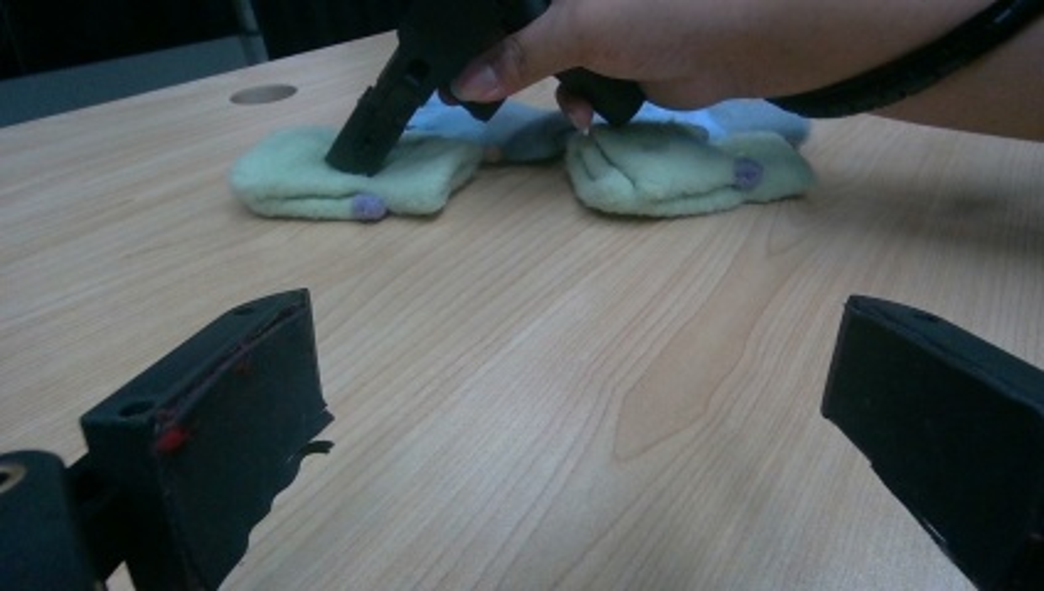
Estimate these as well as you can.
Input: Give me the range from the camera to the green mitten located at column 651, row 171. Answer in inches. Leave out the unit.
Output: 9.6
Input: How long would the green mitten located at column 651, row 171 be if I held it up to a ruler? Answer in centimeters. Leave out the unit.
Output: 12.1
